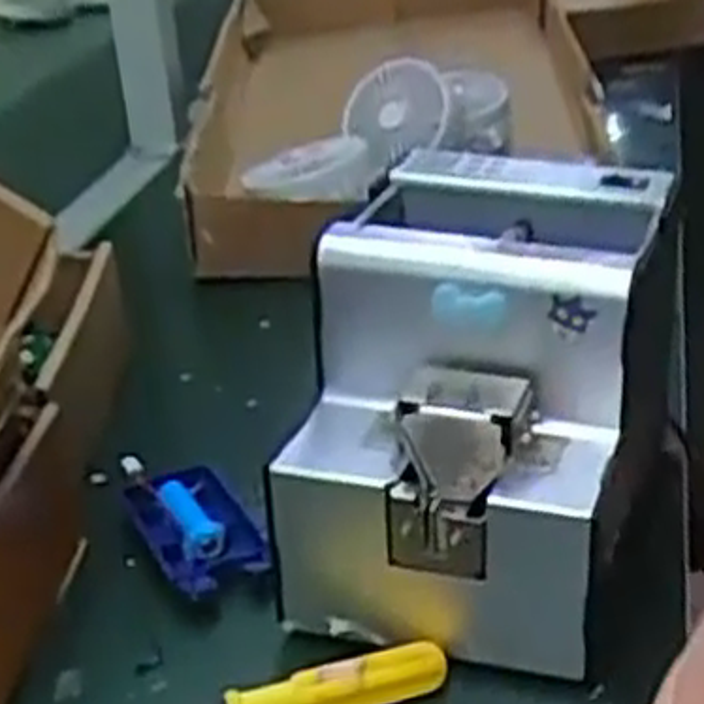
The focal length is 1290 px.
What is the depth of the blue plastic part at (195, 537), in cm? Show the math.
Opposite edges: (127, 454), (208, 595)
Real span ≈ 7.2 cm
Apparent span = √((208 - 127)² + (595 - 454)²) = 163 px
Distance from the camera = focal length · real span / apparent span = 1290 · 7.2 / 163 = 57.0 cm
